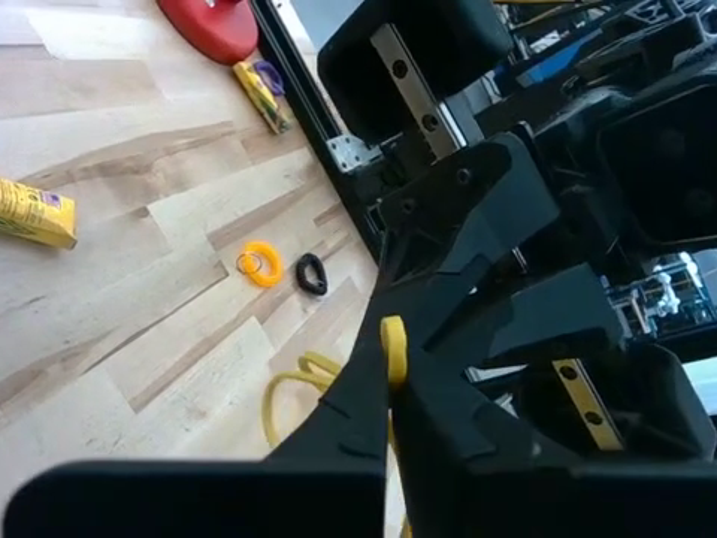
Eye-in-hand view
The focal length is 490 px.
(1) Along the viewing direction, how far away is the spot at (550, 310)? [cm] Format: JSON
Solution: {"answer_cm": 13.4}
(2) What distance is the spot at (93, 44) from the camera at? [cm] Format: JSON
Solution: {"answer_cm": 41.4}
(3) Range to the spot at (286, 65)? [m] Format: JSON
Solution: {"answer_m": 0.670}
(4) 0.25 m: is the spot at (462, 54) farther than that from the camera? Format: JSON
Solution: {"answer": false}
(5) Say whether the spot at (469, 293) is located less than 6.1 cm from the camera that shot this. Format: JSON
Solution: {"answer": false}
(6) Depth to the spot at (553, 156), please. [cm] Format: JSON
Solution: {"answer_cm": 14.7}
